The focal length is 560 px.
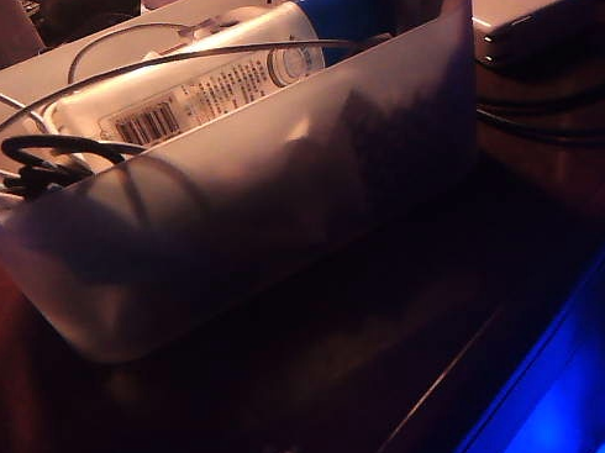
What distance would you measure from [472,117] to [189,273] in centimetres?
14.7

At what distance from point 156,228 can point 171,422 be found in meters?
0.075

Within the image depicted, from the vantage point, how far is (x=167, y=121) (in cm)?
24.0

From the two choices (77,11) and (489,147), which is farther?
(77,11)

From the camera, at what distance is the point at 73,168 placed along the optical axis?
0.674 ft

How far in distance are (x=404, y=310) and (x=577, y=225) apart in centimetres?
8.7

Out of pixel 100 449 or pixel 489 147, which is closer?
pixel 100 449

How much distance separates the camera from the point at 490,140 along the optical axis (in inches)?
11.82

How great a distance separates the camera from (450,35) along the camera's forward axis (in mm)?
229

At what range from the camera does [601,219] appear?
24.1 cm

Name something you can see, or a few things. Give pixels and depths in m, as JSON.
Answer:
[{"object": "box", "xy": [304, 180], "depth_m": 0.231}, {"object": "liquid glue", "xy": [236, 69], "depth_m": 0.243}]

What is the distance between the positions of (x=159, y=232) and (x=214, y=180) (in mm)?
28

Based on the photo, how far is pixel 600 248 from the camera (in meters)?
0.233

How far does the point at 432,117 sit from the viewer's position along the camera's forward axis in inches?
9.64

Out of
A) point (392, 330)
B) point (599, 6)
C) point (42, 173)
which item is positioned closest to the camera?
point (42, 173)

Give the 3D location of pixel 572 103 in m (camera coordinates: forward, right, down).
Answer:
(0.307, 0.150, -0.069)

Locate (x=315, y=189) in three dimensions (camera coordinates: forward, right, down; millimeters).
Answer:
(235, 5, -16)

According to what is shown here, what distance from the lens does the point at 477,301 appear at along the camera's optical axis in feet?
0.732
